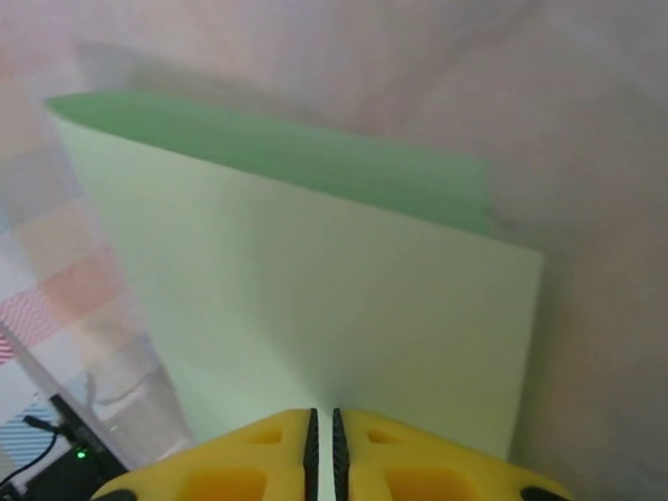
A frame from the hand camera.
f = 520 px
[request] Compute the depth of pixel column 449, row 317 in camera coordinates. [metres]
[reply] Approx. 0.067 metres.
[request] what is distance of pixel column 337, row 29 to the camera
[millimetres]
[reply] Approx. 59 millimetres.
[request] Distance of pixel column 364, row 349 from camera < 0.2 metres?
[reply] Yes.
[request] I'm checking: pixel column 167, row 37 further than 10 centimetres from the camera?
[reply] No.
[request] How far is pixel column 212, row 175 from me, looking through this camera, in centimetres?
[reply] Approx. 8.4 centimetres.
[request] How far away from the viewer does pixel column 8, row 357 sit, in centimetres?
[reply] Approx. 69.9 centimetres.
